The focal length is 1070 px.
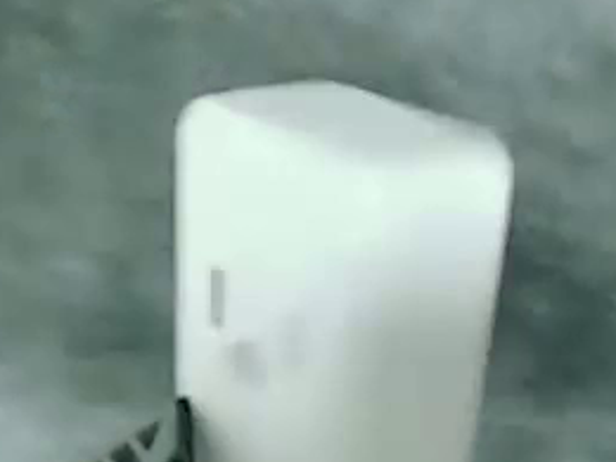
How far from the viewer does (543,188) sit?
0.13 m

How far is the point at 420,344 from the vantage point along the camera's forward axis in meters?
0.11

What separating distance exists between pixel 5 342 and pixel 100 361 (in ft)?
0.04

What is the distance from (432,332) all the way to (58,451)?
6.2 centimetres

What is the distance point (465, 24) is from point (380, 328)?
0.04 meters

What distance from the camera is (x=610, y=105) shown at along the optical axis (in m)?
0.12

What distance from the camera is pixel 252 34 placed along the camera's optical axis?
0.12 metres

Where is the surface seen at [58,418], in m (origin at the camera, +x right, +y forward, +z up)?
(-0.034, 0.144, -0.025)

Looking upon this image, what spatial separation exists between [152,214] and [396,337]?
0.04 m

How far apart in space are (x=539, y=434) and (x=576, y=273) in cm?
2.3

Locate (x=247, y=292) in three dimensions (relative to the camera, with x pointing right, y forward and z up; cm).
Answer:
(-0.6, 11.3, -0.7)

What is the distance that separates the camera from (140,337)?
0.14 meters

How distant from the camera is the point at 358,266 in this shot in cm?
10.5

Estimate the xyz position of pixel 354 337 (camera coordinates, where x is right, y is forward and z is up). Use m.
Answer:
(0.005, 0.108, -0.011)

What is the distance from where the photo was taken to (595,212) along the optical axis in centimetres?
12.9

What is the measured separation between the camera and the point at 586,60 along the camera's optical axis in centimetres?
12.3

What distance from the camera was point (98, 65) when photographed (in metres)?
0.13
